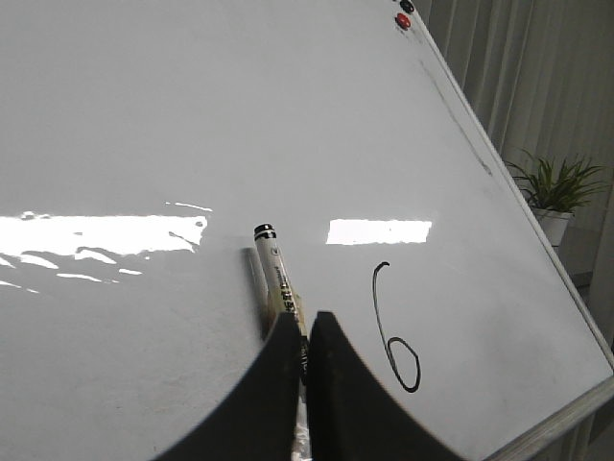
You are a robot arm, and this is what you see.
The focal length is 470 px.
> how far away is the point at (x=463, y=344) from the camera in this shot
roughly 41.5cm
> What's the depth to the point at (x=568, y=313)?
roughly 58.5cm
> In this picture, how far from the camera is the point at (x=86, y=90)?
roughly 30.7cm
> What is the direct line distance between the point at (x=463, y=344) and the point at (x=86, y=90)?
roughly 35.6cm
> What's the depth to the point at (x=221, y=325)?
roughly 28.2cm
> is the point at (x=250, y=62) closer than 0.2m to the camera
nope
